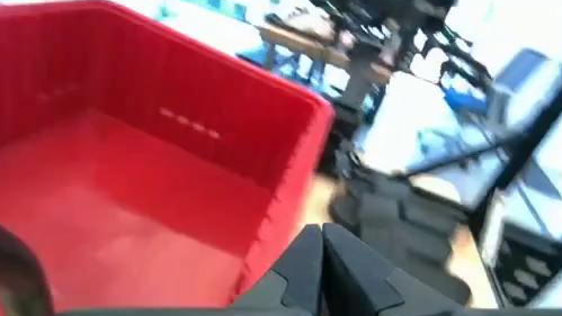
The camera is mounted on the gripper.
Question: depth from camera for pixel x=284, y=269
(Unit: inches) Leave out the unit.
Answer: 2.9

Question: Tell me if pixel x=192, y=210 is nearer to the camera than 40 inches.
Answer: Yes

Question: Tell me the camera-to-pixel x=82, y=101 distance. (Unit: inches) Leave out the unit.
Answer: 26.2

